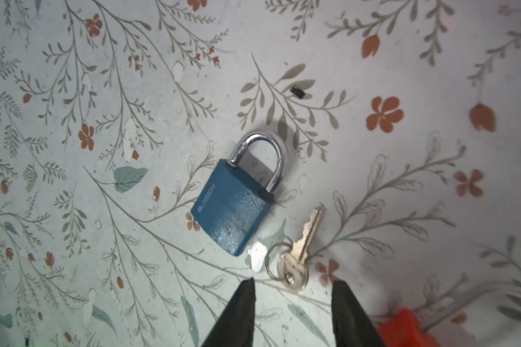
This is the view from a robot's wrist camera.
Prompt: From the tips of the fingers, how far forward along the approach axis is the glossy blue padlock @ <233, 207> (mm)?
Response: Something like 33 millimetres.

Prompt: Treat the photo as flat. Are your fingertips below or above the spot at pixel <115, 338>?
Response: In the photo, the fingertips are above the spot at pixel <115, 338>.

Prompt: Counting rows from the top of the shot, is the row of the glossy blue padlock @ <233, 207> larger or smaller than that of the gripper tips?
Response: The row number is smaller for the glossy blue padlock @ <233, 207>.

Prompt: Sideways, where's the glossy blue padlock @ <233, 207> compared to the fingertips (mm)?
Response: 30 millimetres left to line up with the glossy blue padlock @ <233, 207>.

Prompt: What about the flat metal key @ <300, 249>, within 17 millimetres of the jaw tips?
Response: No.

